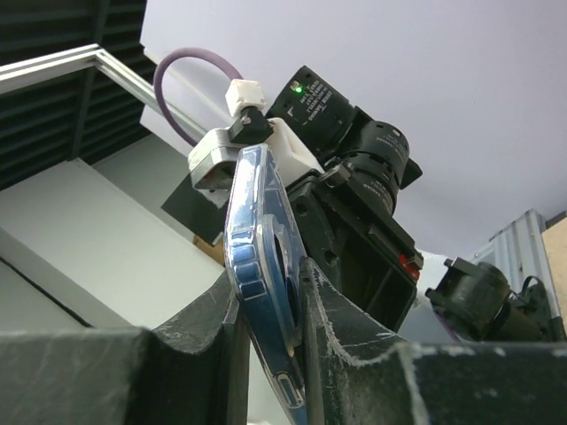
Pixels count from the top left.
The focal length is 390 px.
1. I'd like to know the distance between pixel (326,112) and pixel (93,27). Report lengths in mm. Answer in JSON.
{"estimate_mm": 2756}
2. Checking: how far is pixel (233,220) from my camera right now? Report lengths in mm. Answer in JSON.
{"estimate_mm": 106}
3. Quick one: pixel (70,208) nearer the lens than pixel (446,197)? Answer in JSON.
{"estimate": false}
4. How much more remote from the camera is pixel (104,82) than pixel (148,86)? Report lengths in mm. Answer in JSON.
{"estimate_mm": 2047}
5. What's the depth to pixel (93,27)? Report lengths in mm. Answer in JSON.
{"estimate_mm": 2467}
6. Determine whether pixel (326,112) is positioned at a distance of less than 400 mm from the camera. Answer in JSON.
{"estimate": true}
